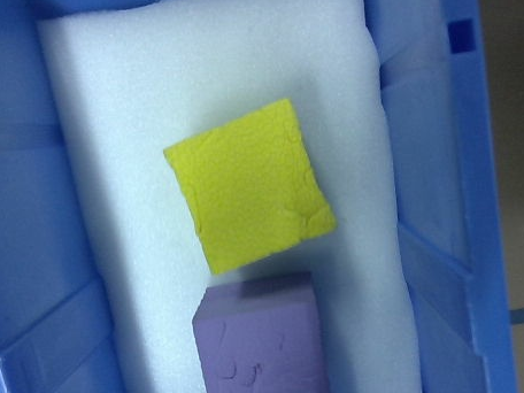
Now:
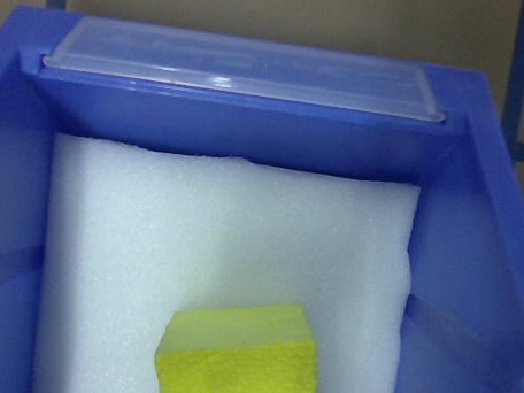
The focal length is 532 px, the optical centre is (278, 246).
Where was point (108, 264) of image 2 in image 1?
[116, 123]
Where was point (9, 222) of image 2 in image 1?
[20, 96]
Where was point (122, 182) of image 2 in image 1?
[103, 47]
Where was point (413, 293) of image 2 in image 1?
[383, 64]
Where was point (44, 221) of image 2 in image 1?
[52, 102]
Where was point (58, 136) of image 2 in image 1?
[38, 23]
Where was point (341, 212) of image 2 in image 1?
[297, 9]
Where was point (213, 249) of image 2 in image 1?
[197, 82]
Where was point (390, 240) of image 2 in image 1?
[348, 21]
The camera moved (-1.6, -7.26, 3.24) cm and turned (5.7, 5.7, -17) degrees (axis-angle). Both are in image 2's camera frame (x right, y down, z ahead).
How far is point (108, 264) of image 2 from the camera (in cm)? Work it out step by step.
In image 1: (116, 123)
Lens distortion: small
Corrected for the turn = (116, 123) rotated by (-5.7, -5.7, 17) degrees = (98, 124)
Disparity in y = 124 − 264 = -140 px
Pixels from centre = 124 − 246 = -122 px
Depth = (focal length × move down − pixels from centre × move ahead) / disparity = (532 × (-7.26) − (-122) × 3.24) / (-140) = (-3862.32 − (-395.28)) / (-140) = -3467.04 / (-140) = 24.8 cm
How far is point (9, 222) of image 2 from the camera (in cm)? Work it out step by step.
In image 1: (20, 96)
Lens distortion: small
Corrected for the turn = (20, 96) rotated by (-5.7, -5.7, 17) degrees = (11, 68)
Disparity in y = 68 − 222 = -154 px
Pixels from centre = 68 − 246 = -178 px
Depth = (focal length × move down − pixels from centre × move ahead) / disparity = (532 × (-7.26) − (-178) × 3.24) / (-154) = (-3862.32 − (-576.72)) / (-154) = -3285.6 / (-154) = 21.3 cm
